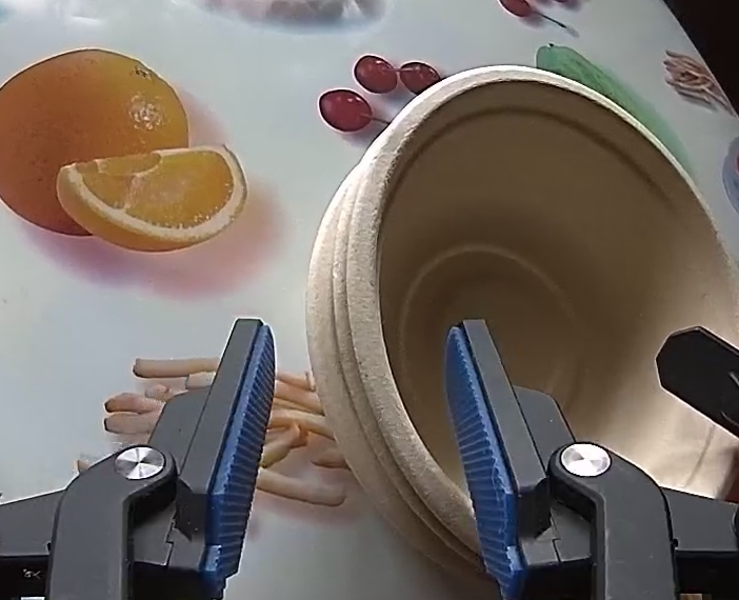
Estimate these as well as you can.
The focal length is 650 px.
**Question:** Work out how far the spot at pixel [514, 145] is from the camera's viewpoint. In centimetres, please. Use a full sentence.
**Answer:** The estimated depth of the spot at pixel [514, 145] from the camera is 17.6 cm.

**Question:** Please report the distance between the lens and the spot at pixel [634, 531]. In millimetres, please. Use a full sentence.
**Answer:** The distance from the camera to the spot at pixel [634, 531] is 70 mm.

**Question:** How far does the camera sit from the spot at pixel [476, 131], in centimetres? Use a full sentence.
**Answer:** Looking through the camera, the spot at pixel [476, 131] is about 16.6 cm away.

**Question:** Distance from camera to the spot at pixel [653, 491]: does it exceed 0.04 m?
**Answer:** yes

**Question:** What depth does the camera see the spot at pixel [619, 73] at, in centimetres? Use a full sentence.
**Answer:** Measured from the camera, the spot at pixel [619, 73] is 31.0 cm away.

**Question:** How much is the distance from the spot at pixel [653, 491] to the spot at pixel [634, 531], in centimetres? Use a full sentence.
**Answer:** In the real scene, the spot at pixel [653, 491] and the spot at pixel [634, 531] are separated by 0.9 cm, point to point.

